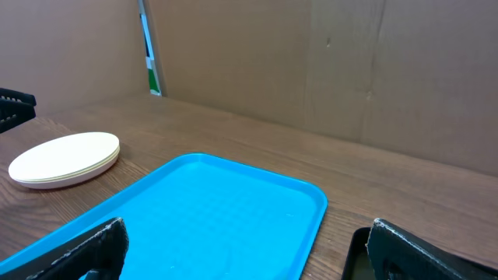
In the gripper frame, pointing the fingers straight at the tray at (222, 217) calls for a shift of 1.5 in left and 7.5 in down.
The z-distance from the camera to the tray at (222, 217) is 14.8 in.
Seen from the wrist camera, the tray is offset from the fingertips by 1.5 in left.
